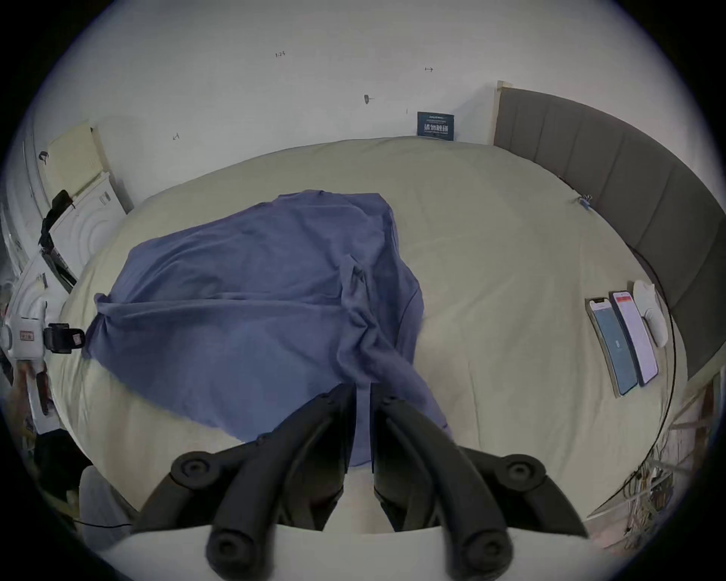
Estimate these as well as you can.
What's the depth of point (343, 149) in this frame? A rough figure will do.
609 mm.

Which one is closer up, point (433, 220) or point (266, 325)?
Point (266, 325).

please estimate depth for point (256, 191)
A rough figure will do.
431 mm.

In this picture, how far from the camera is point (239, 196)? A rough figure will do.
429 mm.

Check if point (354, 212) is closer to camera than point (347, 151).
Yes.

